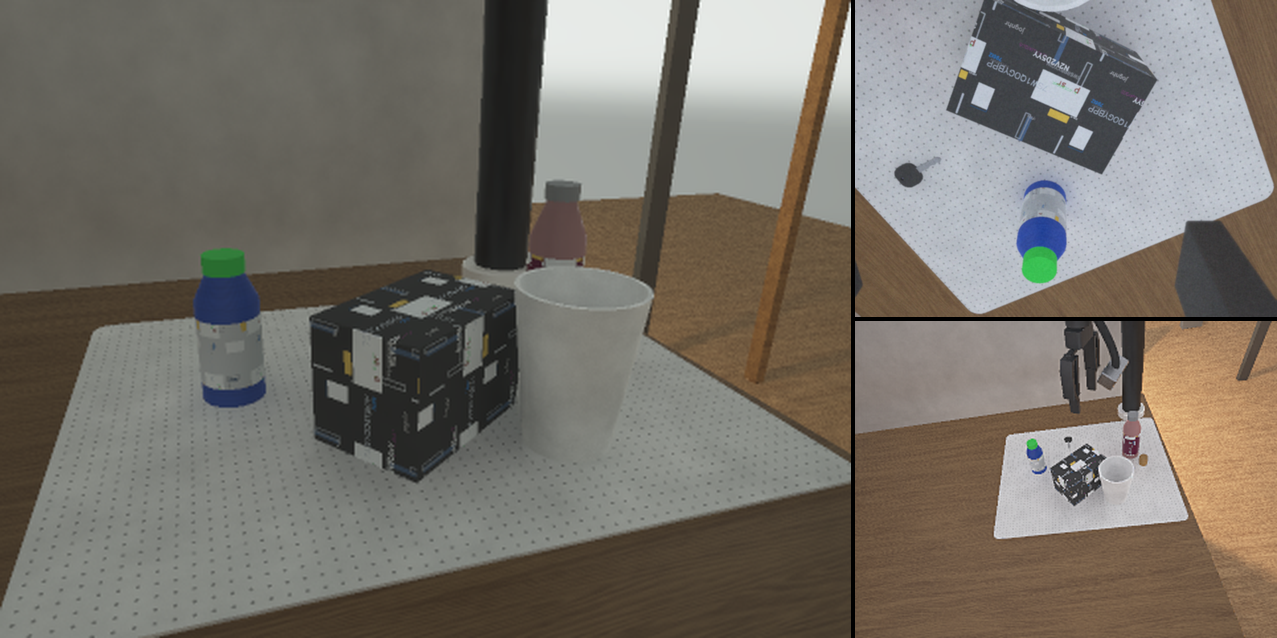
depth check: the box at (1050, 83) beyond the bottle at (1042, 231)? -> no
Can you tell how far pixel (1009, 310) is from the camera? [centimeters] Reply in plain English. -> About 51.2 cm from the camera.
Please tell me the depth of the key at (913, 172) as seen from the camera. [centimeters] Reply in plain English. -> 41.0 cm or so.
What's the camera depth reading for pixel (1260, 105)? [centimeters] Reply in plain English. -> Depth: 38.3 cm.
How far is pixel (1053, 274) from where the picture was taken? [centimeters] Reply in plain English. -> It's about 33.3 cm away.
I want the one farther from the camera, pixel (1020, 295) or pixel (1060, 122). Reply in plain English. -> Pixel (1020, 295).
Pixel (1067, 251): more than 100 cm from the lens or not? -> no
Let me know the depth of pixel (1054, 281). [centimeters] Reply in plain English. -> Looks like 48.6 cm.
